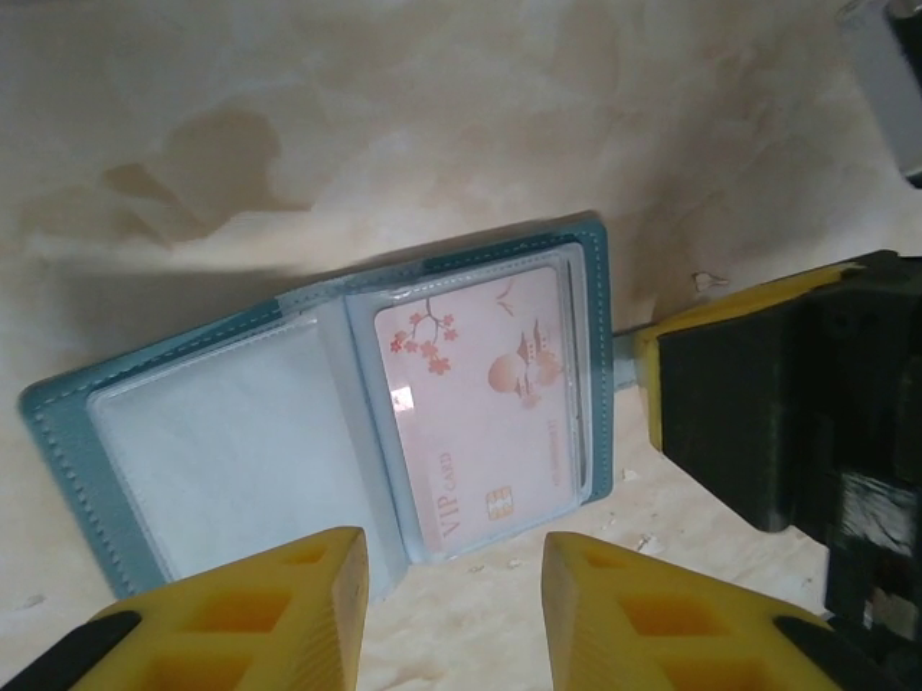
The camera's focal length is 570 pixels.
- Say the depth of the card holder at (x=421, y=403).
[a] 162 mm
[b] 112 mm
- a
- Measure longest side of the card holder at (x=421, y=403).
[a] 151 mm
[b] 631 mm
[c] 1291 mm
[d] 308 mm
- a
